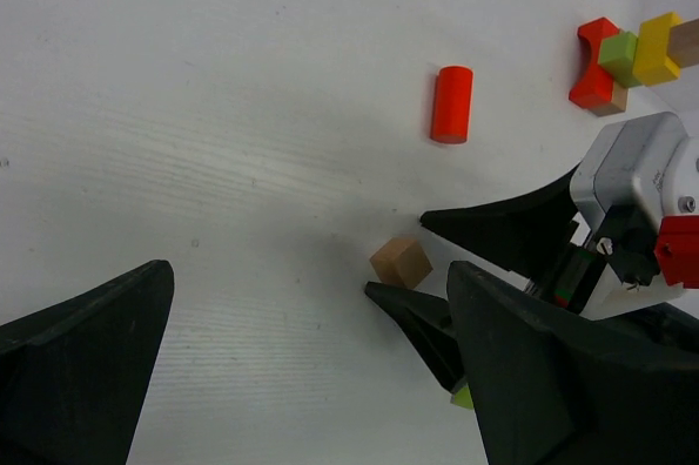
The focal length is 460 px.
### Is the red cylinder or the brown block seen at column 400, row 263 located closer to the gripper's fingertips?
brown block

### Keeping the brown block seen at column 400, row 263 where it is, which way must the green block seen at column 619, row 48 be moved to reach it, right or left?
left

### Assuming the green block seen at column 619, row 48 stays put, should the brown block seen at column 400, row 263 be carried down or up in the picture to reach it?
up

